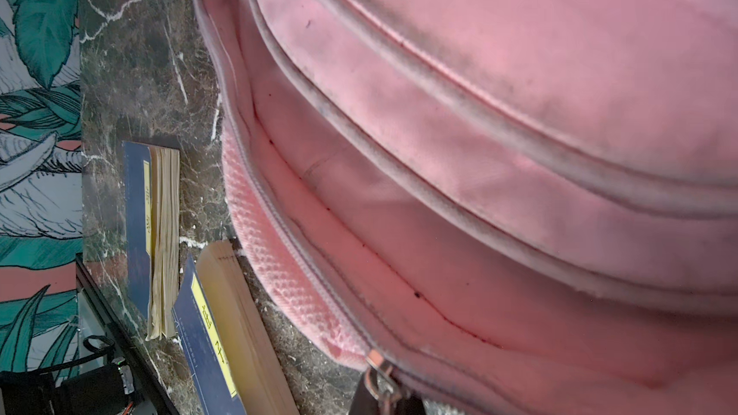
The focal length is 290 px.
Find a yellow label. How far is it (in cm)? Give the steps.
Position in the image: (195, 285)
Endpoints: (192, 279), (235, 395)
Span in the image = sqrt((235 - 192)^2 + (395 - 279)^2) = 124 px
Real span: about 9.3 cm
Depth = focal length * real span / span in the image = 290 * 9.3 / 124 = 21.8 cm
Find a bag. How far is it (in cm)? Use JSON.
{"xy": [615, 106], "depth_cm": 6.9}
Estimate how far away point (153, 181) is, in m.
0.278
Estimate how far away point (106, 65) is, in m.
0.386
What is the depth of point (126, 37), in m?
0.342
